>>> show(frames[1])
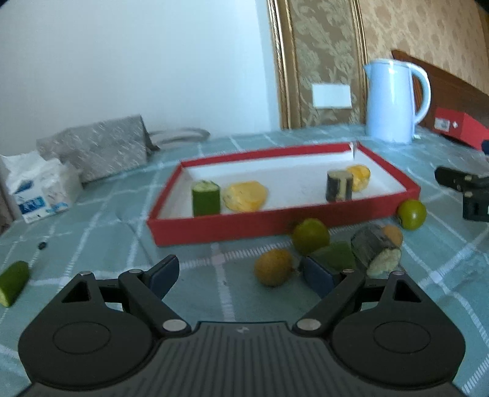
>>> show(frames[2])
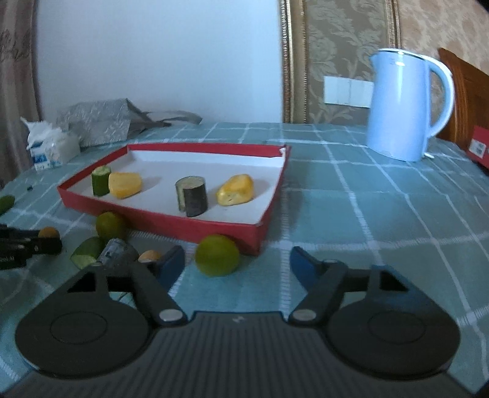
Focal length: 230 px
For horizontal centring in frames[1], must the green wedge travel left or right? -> left
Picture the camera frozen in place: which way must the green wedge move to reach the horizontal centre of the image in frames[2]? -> right
